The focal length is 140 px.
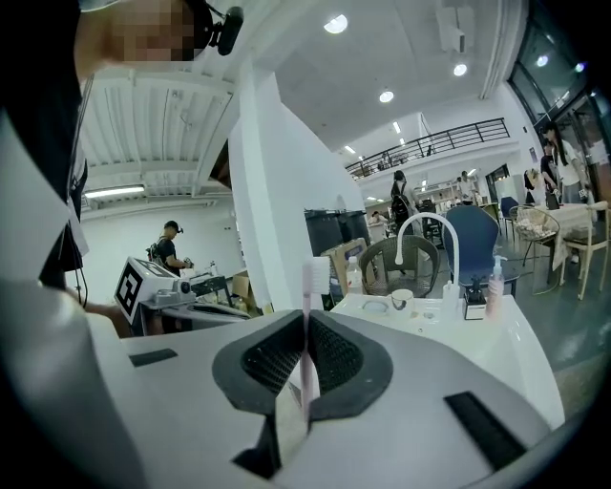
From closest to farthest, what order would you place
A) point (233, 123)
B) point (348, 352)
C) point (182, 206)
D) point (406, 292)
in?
1. point (348, 352)
2. point (406, 292)
3. point (233, 123)
4. point (182, 206)

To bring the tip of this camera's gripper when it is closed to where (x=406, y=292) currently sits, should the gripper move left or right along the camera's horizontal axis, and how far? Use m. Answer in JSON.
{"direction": "right", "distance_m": 0.357}

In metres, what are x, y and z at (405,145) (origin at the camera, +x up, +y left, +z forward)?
(3.499, -3.566, 4.100)

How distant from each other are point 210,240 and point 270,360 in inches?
164.49

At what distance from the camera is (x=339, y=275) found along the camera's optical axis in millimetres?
1074

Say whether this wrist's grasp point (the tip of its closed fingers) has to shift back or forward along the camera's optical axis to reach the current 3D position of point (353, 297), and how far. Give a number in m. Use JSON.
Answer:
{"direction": "forward", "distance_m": 0.534}

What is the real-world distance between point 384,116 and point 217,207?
597.8 centimetres

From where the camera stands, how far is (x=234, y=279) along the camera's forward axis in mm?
1981

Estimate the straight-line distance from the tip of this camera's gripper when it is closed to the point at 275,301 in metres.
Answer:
0.821

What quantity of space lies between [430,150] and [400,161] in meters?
1.175

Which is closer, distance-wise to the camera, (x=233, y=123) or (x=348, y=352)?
(x=348, y=352)

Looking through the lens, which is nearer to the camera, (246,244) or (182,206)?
(246,244)

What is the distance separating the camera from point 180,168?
1.914 metres

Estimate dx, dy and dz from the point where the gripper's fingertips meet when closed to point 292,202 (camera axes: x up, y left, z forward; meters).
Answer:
(0.277, 0.079, 0.712)

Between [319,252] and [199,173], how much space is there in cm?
269.9

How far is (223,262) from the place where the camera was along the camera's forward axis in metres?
3.519

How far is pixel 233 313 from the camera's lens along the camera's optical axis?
0.147 meters

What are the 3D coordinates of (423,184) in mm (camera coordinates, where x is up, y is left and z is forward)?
(2037, -4162, 4173)

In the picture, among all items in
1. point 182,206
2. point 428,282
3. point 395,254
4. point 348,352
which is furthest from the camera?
point 182,206

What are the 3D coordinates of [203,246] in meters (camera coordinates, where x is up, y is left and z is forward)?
(-0.139, 2.662, 3.248)

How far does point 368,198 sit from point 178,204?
6481 mm

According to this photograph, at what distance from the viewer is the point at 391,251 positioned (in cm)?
104.5

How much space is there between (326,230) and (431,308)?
3.408 feet

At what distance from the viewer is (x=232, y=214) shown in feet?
12.764

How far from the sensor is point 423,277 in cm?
86.9

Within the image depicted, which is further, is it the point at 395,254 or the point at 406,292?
the point at 395,254

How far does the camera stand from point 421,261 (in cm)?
91.8
